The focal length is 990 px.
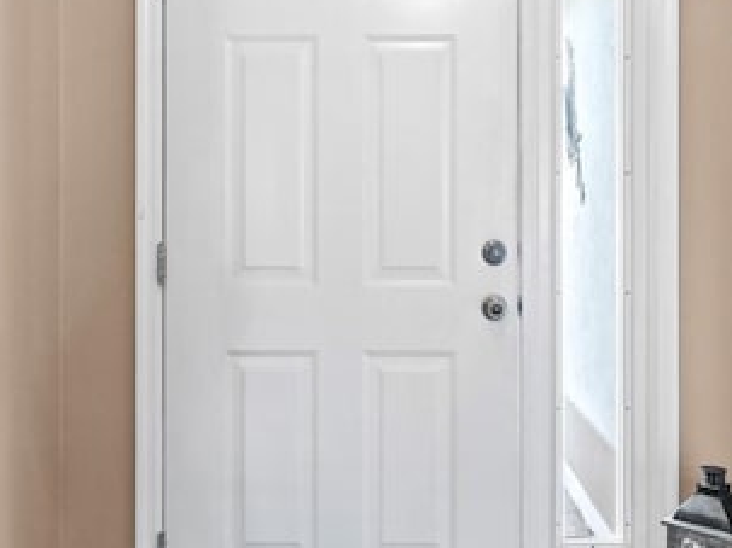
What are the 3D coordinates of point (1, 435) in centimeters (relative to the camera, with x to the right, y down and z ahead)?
(-82, 36, 226)

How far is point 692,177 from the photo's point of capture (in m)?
2.56

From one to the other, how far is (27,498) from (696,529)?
63.0 inches

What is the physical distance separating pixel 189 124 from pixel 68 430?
0.87 m

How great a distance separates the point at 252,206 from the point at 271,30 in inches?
18.4

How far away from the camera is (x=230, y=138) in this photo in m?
2.63

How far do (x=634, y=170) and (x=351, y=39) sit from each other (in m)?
0.82

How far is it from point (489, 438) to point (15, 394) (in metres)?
1.18

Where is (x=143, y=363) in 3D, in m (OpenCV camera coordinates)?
(-0.58, 0.23, 2.63)

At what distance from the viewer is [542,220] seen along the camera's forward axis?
258cm

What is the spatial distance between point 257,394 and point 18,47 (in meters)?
1.05

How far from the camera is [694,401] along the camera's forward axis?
2.57 m

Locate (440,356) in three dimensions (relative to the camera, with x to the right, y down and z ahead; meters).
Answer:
(0.20, 0.22, 2.61)

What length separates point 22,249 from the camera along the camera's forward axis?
2373mm

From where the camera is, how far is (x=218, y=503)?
2.65m

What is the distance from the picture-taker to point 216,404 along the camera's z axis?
8.68 feet

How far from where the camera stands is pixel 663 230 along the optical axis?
8.39 ft

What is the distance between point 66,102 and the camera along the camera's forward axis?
2642 millimetres
